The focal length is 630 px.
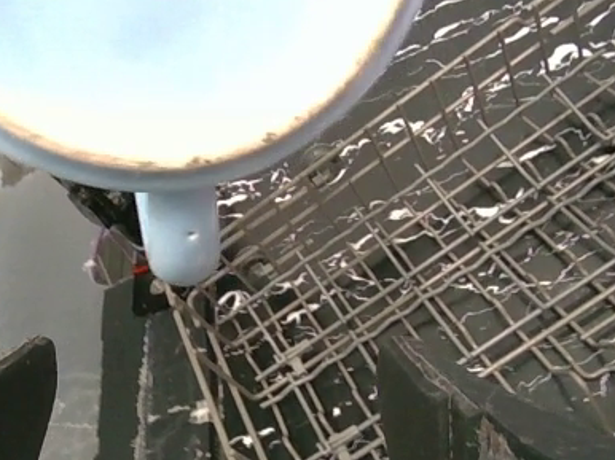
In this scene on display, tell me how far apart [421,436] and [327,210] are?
46.6cm

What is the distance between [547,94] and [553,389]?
26.0cm

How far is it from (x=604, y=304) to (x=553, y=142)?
14.6 cm

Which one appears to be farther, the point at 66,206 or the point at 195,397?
the point at 66,206

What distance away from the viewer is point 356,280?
1.693 feet

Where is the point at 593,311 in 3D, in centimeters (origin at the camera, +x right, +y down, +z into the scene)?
(18.5, 5.4, 42.1)

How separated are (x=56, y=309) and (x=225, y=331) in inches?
9.56

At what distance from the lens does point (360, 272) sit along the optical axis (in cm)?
51.9

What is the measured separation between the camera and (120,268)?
0.664 metres

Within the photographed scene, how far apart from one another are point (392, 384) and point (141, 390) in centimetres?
45.9

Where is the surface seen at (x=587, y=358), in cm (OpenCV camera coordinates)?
(17.5, 8.2, 40.4)

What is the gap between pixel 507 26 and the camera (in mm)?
588

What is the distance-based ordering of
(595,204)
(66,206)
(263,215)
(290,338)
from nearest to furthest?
(595,204) < (290,338) < (263,215) < (66,206)

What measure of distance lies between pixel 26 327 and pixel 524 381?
1.746ft

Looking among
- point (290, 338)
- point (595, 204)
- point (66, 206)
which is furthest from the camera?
point (66, 206)

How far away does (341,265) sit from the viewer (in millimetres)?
534

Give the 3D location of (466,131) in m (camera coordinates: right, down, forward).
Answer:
(0.136, -0.084, 0.563)

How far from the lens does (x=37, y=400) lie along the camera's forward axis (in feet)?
0.420

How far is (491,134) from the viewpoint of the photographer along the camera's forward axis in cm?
54.3

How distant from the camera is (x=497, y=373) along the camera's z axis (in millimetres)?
418

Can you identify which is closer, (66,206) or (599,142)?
(599,142)

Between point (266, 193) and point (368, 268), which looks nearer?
point (368, 268)

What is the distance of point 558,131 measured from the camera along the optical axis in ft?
1.700
